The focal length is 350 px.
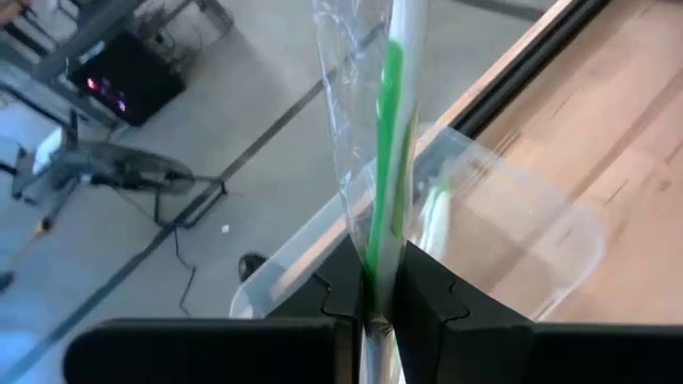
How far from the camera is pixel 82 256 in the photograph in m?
1.947

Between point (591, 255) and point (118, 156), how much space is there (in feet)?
5.269

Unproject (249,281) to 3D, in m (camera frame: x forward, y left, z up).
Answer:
(0.279, 0.076, -0.070)

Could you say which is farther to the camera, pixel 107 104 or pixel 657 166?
pixel 107 104

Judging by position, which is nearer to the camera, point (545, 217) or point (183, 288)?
point (545, 217)

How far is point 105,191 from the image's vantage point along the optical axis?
2179mm

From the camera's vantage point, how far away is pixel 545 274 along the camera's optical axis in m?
0.239

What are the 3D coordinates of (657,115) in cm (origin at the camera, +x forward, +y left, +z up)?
(25.9, -23.8, 6.0)

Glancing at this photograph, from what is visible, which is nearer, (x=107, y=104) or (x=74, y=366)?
(x=74, y=366)

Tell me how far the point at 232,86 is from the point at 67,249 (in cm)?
138.6

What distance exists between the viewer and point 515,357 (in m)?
0.038

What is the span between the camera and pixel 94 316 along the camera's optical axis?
1682mm

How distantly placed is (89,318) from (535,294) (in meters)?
2.080

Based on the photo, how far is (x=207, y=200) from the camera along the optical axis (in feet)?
5.649

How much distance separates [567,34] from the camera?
12.39 inches

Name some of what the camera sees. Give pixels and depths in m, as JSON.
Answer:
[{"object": "green toothbrush", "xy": [386, 160], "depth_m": 0.057}]

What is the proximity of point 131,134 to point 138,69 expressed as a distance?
455 millimetres

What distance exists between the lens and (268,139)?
1.797 metres
